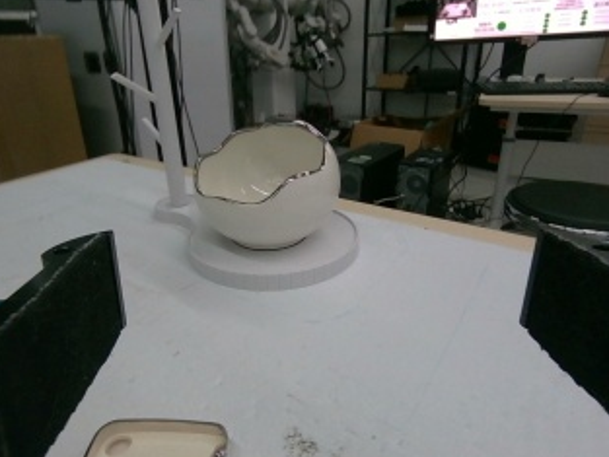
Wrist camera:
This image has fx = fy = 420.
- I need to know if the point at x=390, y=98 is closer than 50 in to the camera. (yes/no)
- no
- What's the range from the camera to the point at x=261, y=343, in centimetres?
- 28.7 cm.
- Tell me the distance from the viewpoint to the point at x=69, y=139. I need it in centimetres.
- 189.4 cm from the camera.
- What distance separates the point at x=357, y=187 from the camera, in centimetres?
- Depth: 164.7 cm.
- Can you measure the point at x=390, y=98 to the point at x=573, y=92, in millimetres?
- Around 1896 mm, point to point.
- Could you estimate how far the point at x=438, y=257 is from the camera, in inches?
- It's roughly 15.4 in from the lens.
